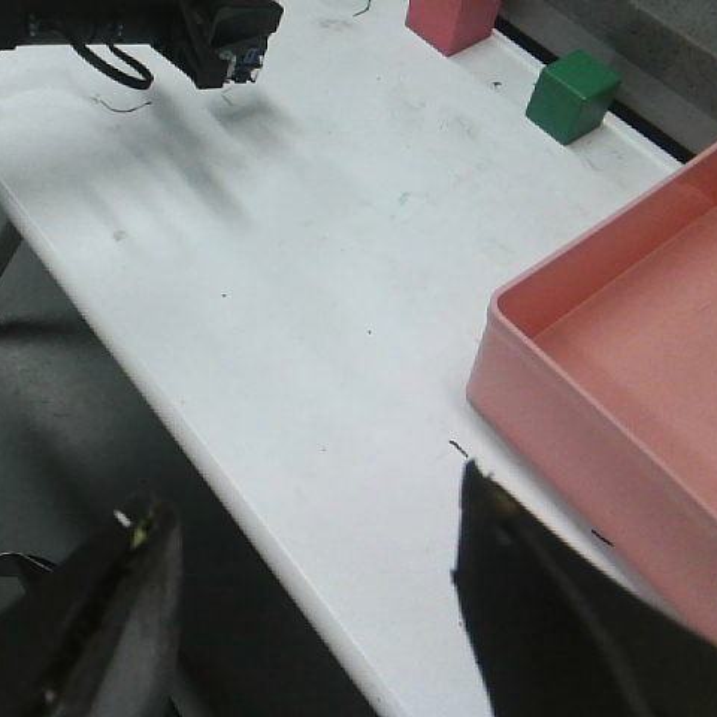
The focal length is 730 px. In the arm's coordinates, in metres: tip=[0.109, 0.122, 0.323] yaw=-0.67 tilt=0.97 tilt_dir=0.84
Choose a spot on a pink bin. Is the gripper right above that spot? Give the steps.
Pink bin: pixel (628, 369)
Where the gripper would land: below the picture
Error right in the picture ≈ 0.240 m
Error up in the picture ≈ 0.228 m
Picture right, in the arm's axes = (cos(yaw), sin(yaw)) = (cos(-0.67), sin(-0.67)) = (0.784, -0.621)
Picture up, in the arm's axes = (-sin(yaw), cos(yaw)) = (0.621, 0.784)
Move = error right * picture right + error up * picture up = 0.240 * (0.784, -0.621) + 0.228 * (0.621, 0.784) = (0.330, 0.030) m
New position = tip + move = (0.109, 0.122) + (0.330, 0.030) = (0.439, 0.152) m
Distance to move = sqrt(0.330^2 + 0.030^2) = 0.331 m
Lined up (within 0.02 m)? 0.331 >= 0.02, so no
